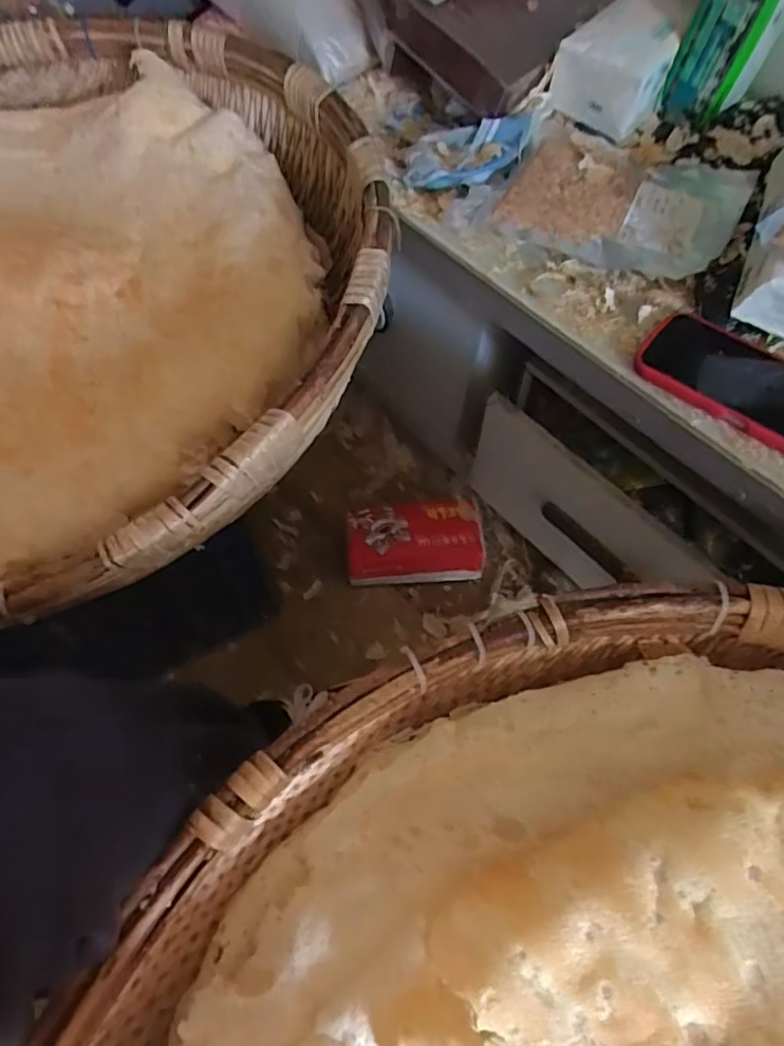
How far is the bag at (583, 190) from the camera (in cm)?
56.7
